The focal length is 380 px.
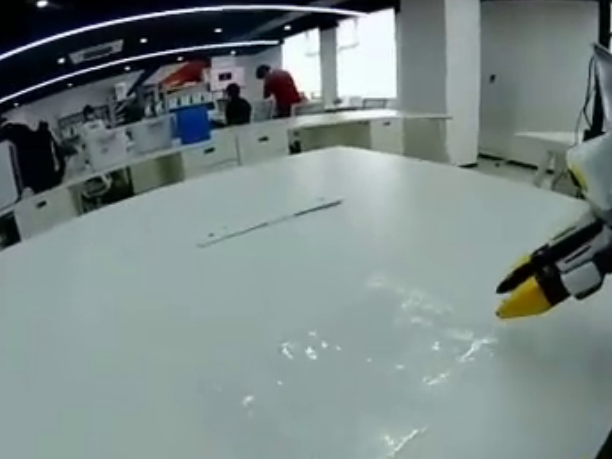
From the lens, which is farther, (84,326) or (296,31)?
(296,31)

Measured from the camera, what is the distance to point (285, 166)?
1.168 meters

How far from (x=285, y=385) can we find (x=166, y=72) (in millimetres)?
7171

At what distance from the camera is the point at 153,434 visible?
9.72 inches

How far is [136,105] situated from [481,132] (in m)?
5.110

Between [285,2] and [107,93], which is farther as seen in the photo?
[107,93]

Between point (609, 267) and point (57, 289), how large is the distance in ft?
2.418

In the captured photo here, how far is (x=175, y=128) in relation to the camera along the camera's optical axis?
2.519m

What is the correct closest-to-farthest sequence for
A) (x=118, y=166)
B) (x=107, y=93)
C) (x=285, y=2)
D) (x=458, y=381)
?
(x=458, y=381) < (x=118, y=166) < (x=285, y=2) < (x=107, y=93)

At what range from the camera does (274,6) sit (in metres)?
5.167

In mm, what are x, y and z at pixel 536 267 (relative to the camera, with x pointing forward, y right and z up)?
(305, 213, -29)

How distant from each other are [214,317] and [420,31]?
4503mm

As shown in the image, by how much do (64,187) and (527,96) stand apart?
15.690ft

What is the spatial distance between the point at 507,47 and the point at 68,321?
16.961 feet

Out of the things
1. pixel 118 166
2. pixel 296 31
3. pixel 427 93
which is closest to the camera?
pixel 118 166

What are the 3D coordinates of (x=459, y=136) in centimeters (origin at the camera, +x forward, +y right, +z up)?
(405.3, 172.1, 114.7)

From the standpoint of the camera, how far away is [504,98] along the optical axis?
4.212 m

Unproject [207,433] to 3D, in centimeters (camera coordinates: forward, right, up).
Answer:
(24.6, -8.0, -14.6)

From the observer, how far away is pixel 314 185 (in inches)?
35.11

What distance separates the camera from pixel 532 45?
368.5cm

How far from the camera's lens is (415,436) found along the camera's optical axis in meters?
0.220

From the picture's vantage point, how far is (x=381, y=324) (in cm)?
34.9

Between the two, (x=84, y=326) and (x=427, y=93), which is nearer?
(x=84, y=326)
